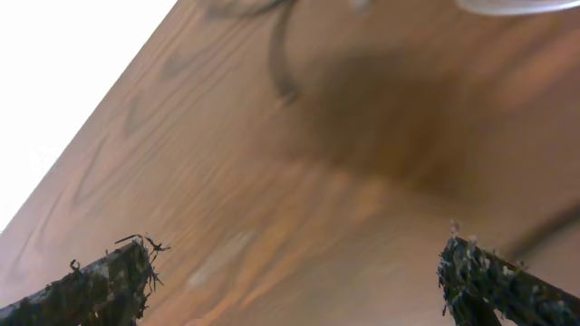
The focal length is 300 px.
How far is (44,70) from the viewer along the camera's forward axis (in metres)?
0.35

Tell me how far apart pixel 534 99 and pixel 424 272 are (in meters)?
0.12

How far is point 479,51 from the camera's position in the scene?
0.597 feet

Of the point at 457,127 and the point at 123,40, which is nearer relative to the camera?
the point at 457,127

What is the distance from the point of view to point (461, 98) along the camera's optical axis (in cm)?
18.1

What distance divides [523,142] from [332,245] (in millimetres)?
129

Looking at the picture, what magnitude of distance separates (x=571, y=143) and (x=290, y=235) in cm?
17.5

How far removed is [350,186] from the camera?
20.7cm

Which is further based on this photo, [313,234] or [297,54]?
[297,54]

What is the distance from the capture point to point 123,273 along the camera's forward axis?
82 mm

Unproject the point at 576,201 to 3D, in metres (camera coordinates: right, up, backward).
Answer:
(0.145, -0.020, -0.146)

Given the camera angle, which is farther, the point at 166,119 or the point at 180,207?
the point at 166,119

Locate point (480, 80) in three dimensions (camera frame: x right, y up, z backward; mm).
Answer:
(118, 50, -178)

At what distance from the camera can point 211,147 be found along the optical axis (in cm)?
28.6

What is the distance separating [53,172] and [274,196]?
1.367ft

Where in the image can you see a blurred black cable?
(279,54)

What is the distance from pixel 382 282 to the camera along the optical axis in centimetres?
18.4

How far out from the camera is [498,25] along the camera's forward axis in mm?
179

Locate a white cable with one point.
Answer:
[517,4]
